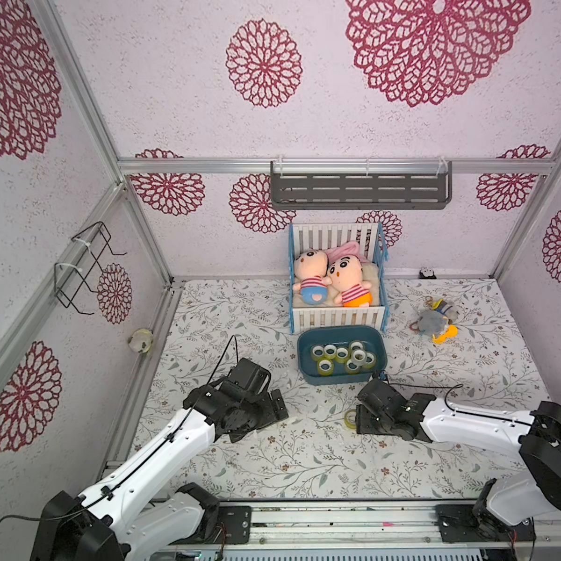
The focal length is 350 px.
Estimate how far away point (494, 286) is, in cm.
122.6
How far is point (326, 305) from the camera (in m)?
1.08
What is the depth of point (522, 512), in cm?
58.4
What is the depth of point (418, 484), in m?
0.81
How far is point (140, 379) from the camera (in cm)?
101.2
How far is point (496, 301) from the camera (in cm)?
117.6
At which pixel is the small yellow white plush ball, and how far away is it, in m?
(141, 339), 1.047 m
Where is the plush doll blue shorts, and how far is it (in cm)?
(311, 269), 108.2 cm
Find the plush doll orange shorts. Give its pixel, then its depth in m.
(345, 276), 1.042 m
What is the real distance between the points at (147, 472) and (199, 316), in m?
0.72
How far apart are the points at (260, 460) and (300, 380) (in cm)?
23.5
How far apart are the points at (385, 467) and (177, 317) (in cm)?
77.7
